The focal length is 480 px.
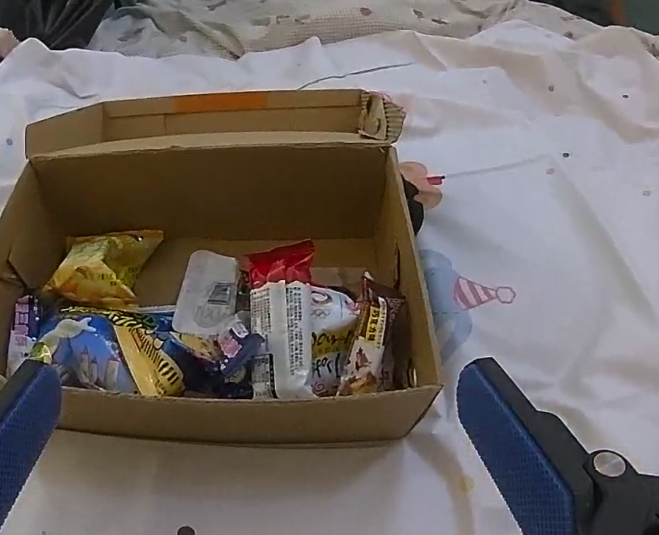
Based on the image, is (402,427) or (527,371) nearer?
(402,427)

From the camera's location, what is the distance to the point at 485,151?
0.54 metres

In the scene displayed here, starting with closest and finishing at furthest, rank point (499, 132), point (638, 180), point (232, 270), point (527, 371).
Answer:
point (527, 371) → point (232, 270) → point (638, 180) → point (499, 132)

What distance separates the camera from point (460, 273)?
1.314ft

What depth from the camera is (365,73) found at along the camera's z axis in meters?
0.76

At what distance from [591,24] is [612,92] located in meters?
0.46

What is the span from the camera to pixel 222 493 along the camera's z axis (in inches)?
10.45

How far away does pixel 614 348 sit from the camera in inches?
12.53

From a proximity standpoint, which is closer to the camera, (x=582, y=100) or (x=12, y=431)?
(x=12, y=431)

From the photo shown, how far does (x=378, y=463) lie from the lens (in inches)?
11.17

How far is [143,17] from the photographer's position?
975 millimetres

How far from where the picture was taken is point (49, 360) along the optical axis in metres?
0.26

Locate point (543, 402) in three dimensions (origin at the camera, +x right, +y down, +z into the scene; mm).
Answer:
(150, 94, 303)

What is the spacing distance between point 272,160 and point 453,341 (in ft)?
0.61

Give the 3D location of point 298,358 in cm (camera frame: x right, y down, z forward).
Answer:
(-1.7, 5.0, 26.3)

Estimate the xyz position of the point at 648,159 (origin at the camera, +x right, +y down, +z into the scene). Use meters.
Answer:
(0.417, -0.125, 0.515)

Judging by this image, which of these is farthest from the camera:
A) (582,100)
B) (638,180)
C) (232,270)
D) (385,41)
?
(385,41)

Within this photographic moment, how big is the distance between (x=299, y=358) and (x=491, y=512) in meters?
0.15

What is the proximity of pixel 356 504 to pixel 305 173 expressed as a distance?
0.23 m

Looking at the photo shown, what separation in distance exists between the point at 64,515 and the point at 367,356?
0.21m

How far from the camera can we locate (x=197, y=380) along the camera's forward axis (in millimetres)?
267

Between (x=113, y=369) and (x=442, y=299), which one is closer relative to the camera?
(x=113, y=369)

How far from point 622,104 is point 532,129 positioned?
0.590ft
